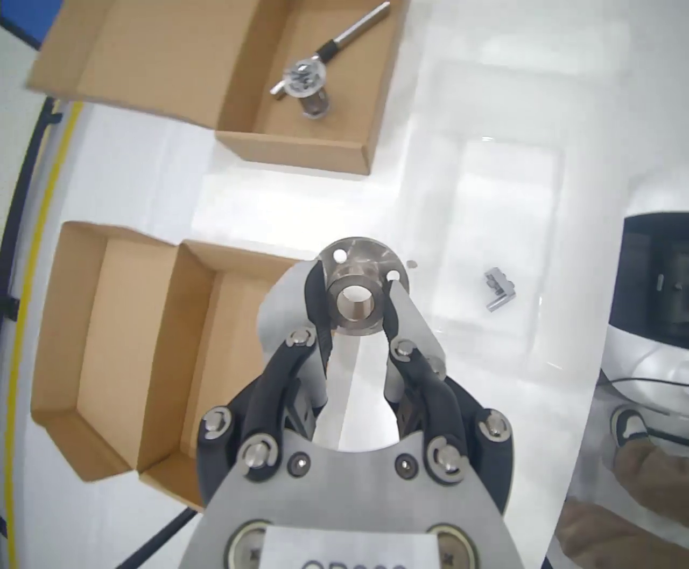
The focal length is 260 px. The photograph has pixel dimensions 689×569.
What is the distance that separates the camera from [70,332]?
0.387m

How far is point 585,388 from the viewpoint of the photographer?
0.916ft

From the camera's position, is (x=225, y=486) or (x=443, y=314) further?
(x=443, y=314)

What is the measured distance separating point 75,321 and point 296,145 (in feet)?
1.455

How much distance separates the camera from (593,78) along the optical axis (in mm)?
294

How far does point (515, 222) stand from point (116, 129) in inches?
61.32

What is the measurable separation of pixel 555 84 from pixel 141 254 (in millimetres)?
623

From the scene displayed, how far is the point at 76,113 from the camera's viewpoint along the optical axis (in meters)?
1.177

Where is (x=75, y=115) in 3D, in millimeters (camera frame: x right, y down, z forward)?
(-1306, -867, 1179)

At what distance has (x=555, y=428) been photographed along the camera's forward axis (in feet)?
0.940

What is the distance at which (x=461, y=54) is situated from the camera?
1.120 ft

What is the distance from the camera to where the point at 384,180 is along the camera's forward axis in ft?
1.172

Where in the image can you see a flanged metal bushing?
(354, 294)

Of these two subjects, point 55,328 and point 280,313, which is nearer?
point 280,313

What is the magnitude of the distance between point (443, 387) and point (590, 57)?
20.09 inches

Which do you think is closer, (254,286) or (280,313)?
(280,313)

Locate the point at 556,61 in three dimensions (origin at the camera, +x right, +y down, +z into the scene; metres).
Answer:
(0.304, -0.304, 0.311)

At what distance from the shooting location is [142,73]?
33.1 cm
